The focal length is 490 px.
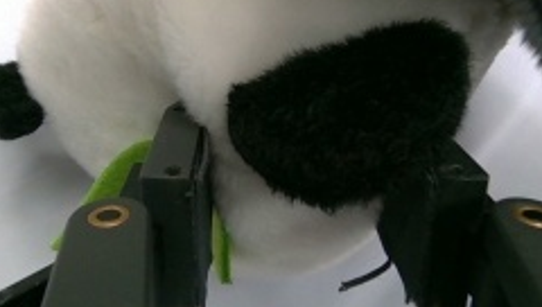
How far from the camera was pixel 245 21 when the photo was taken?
0.247ft

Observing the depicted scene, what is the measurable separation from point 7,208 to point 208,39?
0.345 ft

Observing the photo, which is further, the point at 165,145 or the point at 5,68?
the point at 5,68

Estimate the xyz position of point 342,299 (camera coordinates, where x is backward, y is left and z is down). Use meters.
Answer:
(-0.169, -0.023, 0.048)

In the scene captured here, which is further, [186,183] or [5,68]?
[5,68]

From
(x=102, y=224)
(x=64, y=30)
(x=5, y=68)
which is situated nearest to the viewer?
(x=102, y=224)

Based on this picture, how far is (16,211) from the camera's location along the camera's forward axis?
149mm

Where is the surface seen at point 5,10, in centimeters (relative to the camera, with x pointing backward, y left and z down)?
(-18.9, 10.8, -5.8)

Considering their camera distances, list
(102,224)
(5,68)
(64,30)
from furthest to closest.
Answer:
(5,68) → (64,30) → (102,224)

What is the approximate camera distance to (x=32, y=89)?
0.426ft

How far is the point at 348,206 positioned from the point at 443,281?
19 mm

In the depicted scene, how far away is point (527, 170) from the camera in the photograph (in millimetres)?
236

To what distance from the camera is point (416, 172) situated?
0.081 m

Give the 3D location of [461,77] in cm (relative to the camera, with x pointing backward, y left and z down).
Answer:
(-7.7, -3.0, -1.2)

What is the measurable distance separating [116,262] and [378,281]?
5.18 inches

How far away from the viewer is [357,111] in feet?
0.246

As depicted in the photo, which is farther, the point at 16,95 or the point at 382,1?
the point at 16,95

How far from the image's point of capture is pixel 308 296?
0.166m

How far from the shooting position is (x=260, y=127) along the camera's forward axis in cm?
7.9

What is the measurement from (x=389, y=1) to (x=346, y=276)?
0.122 m

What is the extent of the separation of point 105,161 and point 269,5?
0.076 meters

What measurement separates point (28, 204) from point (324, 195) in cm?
11.1

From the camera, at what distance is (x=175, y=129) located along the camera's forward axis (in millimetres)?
90
